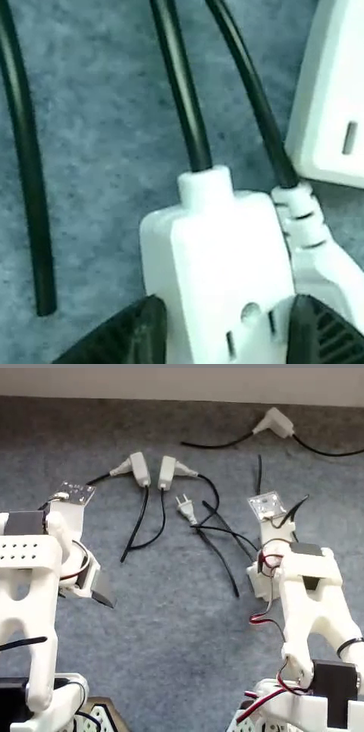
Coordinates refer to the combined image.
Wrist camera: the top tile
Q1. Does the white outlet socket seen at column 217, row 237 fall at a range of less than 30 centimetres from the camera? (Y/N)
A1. Y

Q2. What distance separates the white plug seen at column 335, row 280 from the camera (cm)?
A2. 12.4 centimetres

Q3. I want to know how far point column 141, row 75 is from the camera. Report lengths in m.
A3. 0.120 metres

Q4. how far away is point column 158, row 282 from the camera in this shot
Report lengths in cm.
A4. 12.5 centimetres

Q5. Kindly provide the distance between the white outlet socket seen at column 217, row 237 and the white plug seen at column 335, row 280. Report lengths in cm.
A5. 3.1 centimetres

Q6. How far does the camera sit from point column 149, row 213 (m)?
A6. 0.127 metres

